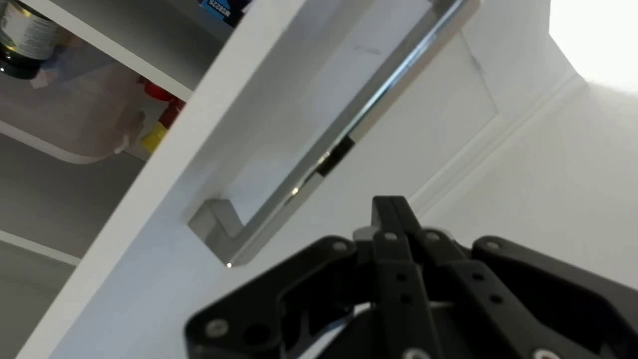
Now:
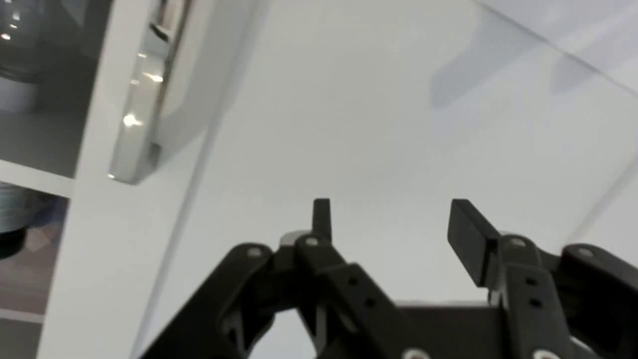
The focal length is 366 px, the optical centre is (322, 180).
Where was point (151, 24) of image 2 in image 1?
out of view
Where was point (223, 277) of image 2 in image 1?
on the gripper
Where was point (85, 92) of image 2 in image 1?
out of view
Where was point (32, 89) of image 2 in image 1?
out of view
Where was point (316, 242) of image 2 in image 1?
on the gripper
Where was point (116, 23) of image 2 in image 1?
out of view
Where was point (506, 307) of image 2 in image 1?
on the gripper
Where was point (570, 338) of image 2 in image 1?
on the gripper
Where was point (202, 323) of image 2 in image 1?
on the gripper
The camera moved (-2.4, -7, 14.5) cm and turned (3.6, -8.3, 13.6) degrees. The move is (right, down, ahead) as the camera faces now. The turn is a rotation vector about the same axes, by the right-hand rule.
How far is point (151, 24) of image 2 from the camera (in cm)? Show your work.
Same point in image 1: out of view, so can't triangulate
Estimated depth ≈ 16.5 cm
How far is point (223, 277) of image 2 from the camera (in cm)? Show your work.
Same point in image 1: it moves with the camera, so can't triangulate
Estimated depth ≈ 10.3 cm
